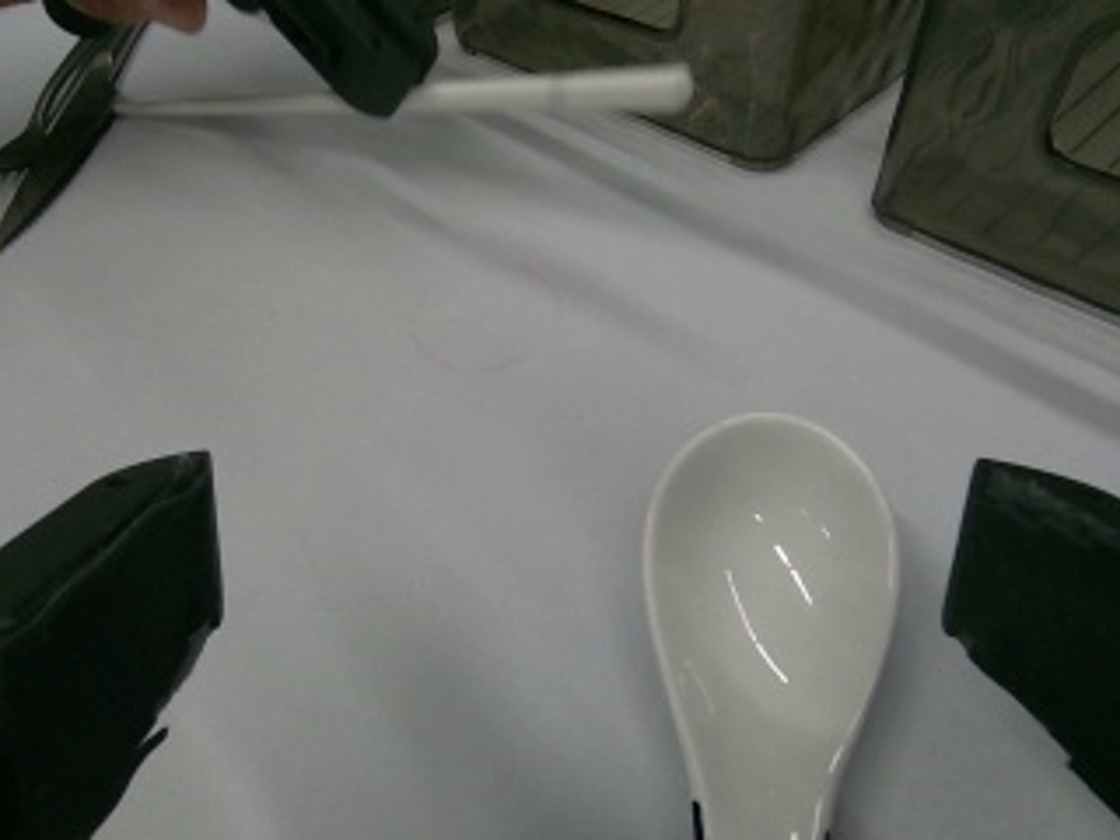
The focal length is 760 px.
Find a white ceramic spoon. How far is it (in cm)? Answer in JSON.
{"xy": [768, 540], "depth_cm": 14.0}
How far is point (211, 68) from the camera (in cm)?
32.0
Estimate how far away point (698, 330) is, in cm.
18.6
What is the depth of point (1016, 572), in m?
0.079
